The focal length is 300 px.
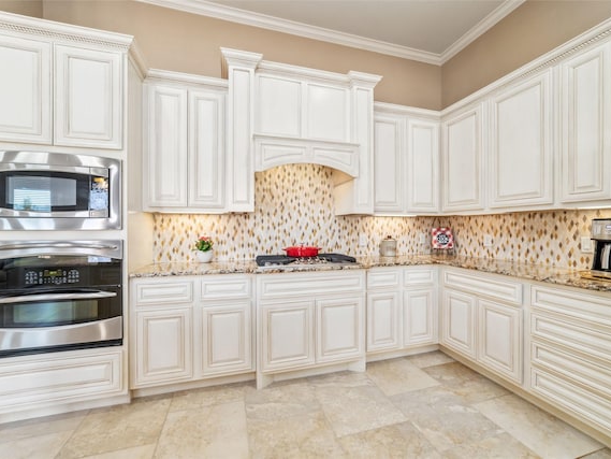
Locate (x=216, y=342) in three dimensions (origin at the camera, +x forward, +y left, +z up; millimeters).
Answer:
(2355, 690, -874)

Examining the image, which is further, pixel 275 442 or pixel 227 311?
pixel 227 311

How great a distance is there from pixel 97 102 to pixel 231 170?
1000 mm

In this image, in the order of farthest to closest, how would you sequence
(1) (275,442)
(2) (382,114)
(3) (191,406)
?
(2) (382,114)
(3) (191,406)
(1) (275,442)

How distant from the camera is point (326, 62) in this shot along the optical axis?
336 cm

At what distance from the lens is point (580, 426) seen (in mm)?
1853

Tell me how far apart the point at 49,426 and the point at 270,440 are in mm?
1423

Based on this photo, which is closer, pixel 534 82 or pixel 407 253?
pixel 534 82

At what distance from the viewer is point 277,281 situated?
2.42 m

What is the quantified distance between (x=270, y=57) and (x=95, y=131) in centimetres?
188

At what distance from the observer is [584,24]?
2.32 m

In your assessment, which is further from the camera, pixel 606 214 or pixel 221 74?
pixel 221 74

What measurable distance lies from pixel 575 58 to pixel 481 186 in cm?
108

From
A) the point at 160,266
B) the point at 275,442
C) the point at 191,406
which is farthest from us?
the point at 160,266

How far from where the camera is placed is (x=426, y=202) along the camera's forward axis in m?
3.24

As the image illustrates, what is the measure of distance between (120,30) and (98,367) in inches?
112

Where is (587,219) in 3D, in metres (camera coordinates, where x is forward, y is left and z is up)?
(2.27, -2.12, 0.07)

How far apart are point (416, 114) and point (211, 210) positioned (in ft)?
7.56

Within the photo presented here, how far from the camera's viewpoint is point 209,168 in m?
2.62

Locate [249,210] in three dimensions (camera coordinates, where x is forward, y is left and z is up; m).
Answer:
(2.58, 0.47, 0.16)

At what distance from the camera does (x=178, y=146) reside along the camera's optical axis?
255cm

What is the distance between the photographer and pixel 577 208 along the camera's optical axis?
2.09 meters

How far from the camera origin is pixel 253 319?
242cm
